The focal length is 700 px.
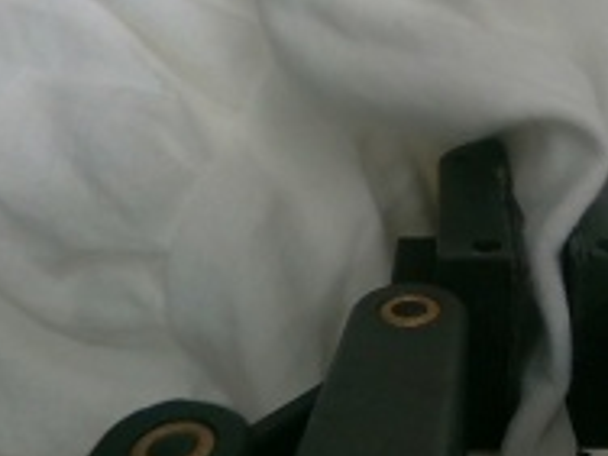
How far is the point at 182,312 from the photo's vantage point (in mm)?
112

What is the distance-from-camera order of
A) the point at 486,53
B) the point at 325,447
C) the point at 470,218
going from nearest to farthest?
the point at 325,447 < the point at 470,218 < the point at 486,53

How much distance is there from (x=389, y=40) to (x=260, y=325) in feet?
0.152

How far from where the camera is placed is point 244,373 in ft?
0.352

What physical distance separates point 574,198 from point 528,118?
1.5 centimetres

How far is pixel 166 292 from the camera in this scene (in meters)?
0.114

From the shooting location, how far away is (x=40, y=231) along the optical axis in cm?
12.4

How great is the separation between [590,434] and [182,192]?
0.075 metres

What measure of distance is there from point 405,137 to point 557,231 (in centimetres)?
3.2

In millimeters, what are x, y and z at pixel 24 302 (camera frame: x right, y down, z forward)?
(-42, 11, 122)

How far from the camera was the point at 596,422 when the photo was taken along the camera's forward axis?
0.247ft

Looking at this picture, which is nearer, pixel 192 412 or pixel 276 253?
pixel 192 412

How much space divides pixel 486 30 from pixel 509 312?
56mm

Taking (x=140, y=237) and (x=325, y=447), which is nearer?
(x=325, y=447)

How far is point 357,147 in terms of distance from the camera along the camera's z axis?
11.3cm

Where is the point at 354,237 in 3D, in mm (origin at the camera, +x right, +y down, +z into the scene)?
(8, 1, 107)

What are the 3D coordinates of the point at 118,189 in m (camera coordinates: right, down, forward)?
(-0.029, -0.007, 0.122)

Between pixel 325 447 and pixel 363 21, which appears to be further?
pixel 363 21

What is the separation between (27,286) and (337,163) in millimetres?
52

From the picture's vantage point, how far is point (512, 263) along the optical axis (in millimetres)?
75

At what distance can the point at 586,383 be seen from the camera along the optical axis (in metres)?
0.075

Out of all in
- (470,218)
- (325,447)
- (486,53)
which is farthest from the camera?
(486,53)

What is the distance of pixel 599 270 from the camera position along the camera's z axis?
7.2 cm
